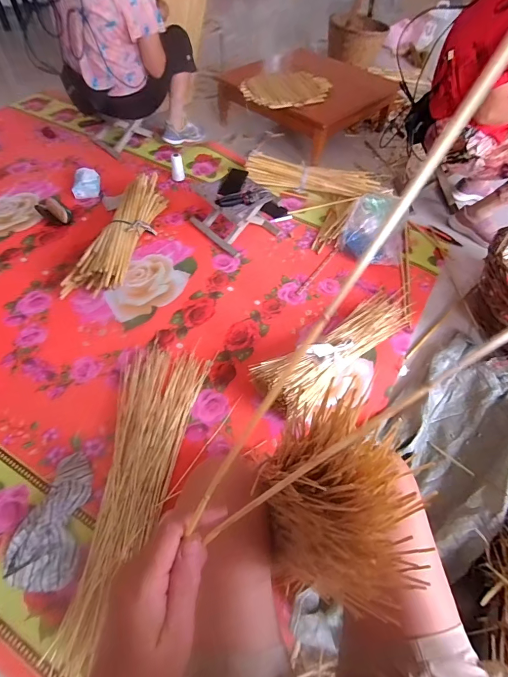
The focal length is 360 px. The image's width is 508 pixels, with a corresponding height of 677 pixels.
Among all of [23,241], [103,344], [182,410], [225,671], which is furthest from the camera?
[23,241]

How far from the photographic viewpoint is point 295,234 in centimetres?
143.6

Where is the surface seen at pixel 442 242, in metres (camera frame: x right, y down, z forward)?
(0.783, -0.397, 1.479)

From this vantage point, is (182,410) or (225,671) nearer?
(225,671)

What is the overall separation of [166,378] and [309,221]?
0.934 metres

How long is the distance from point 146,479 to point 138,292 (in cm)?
62.3

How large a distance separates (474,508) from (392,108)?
6.351 ft

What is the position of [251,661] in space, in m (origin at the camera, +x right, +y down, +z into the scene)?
(-0.003, 0.344, 0.381)

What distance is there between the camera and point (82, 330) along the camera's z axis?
3.682ft

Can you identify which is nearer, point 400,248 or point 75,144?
point 400,248

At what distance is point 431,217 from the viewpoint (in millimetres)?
1616

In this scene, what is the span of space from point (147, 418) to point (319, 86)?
5.387 ft

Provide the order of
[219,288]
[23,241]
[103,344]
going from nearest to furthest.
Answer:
[103,344], [219,288], [23,241]

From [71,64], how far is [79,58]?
75mm

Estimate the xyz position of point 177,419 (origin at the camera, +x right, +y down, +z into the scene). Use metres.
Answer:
(-0.200, 0.212, 0.940)

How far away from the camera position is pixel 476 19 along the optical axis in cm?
113.0

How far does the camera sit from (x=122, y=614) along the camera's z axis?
22.3cm

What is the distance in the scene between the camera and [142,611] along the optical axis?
0.729 feet

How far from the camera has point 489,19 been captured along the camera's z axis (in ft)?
3.633

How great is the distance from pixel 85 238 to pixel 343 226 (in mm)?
1028

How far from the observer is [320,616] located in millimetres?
672

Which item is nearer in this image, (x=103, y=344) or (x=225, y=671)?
(x=225, y=671)

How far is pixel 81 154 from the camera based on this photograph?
1751 mm
